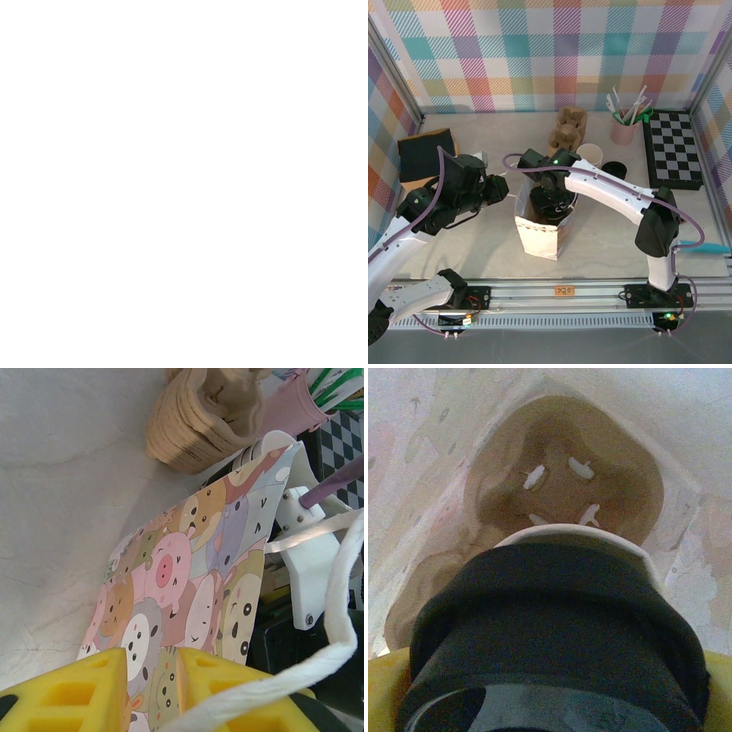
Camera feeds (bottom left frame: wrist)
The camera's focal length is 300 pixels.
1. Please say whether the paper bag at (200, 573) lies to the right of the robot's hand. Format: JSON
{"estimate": true}
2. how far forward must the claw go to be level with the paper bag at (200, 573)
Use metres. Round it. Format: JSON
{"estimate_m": 0.09}
